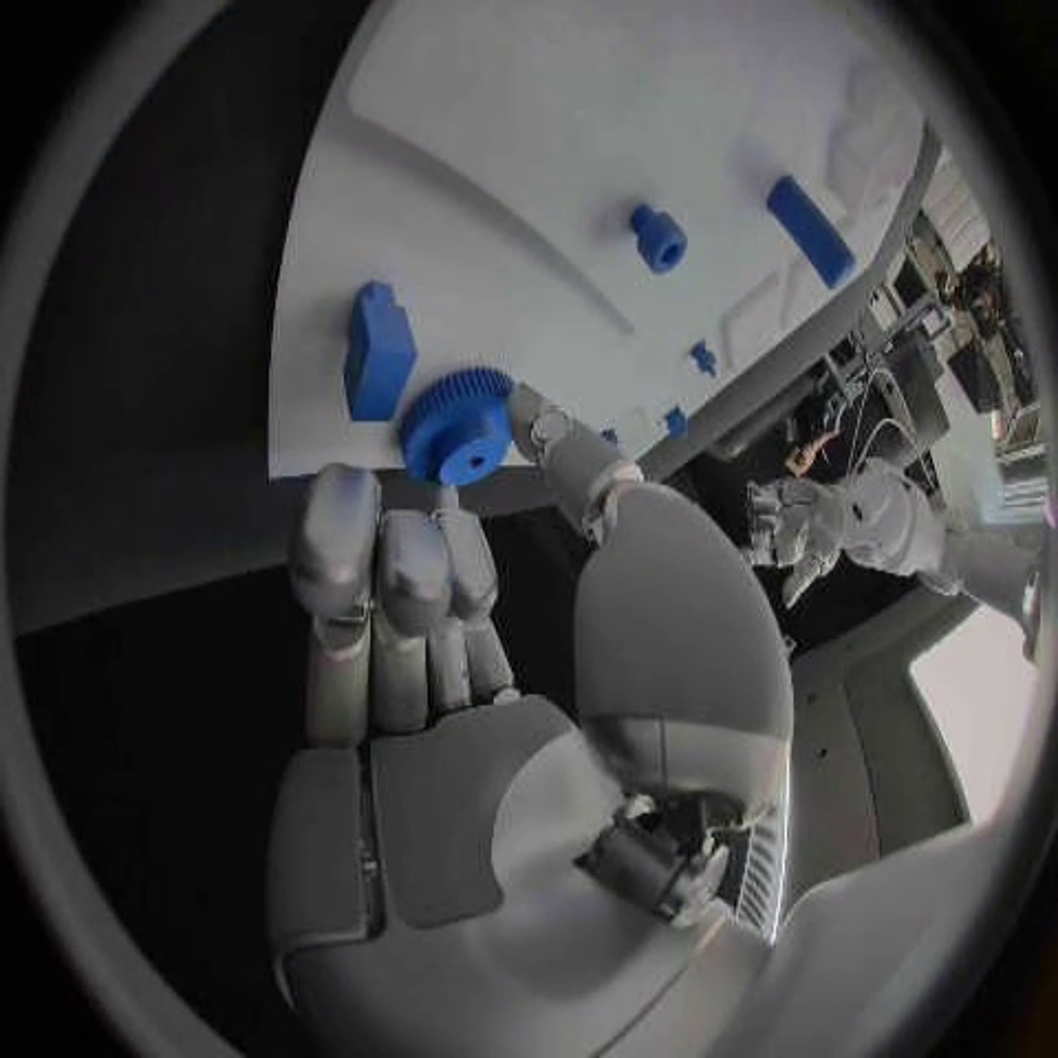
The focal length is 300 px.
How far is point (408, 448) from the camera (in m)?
0.122
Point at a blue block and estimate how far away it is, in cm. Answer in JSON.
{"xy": [378, 351], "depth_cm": 6.1}
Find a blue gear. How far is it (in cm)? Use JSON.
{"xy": [457, 426], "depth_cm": 12.3}
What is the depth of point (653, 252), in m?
0.063
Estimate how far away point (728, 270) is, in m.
0.112
